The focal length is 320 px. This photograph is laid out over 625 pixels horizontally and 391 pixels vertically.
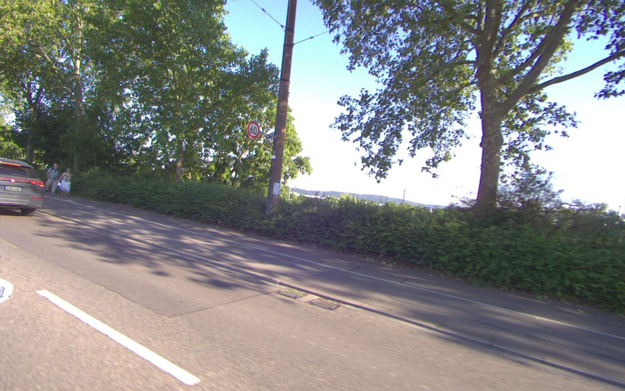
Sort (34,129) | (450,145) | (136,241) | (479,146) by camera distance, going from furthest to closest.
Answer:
(34,129) → (450,145) → (479,146) → (136,241)

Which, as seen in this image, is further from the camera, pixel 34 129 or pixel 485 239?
pixel 34 129

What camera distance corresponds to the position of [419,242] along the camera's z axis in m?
8.88

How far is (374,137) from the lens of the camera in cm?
1152

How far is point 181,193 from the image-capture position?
47.1ft

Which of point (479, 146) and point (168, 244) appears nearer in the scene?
point (168, 244)

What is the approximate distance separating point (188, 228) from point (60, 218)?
4.12 metres

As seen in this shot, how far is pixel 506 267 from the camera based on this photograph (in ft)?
25.4

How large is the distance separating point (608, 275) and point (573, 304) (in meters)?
0.90

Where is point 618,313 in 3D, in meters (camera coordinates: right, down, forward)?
(6.40, 2.21, 6.75)

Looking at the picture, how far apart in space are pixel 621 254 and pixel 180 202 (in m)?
14.4

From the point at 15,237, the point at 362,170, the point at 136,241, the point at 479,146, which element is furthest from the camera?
the point at 362,170

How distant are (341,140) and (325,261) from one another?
18.5ft

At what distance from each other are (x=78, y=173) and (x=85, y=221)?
14.4 meters

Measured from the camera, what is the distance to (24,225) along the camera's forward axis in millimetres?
8437

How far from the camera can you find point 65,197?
55.4 ft

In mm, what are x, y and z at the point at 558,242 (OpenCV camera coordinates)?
(6011, 907, 7908)

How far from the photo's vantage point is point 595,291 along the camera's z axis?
6980mm

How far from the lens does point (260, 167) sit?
27338 mm

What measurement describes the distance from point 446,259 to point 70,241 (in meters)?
9.03

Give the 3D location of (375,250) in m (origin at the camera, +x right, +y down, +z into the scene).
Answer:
(1.84, 1.34, 9.65)

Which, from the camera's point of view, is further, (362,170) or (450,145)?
(450,145)

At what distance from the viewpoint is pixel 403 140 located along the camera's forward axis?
11123 mm
